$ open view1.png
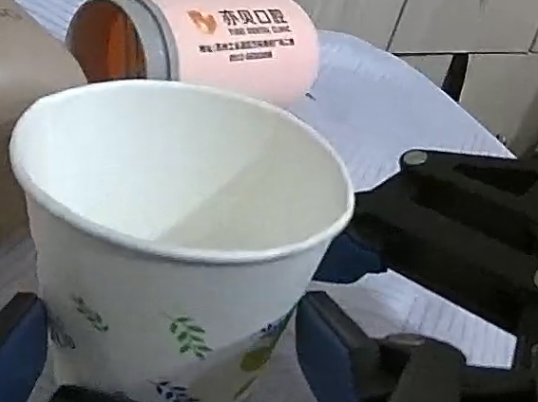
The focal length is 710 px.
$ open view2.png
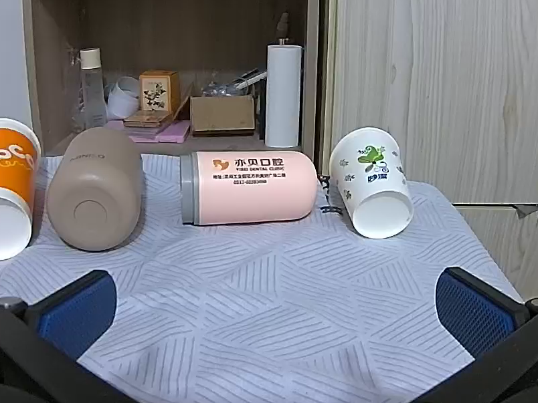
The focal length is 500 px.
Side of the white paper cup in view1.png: left.
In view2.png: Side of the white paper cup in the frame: right.
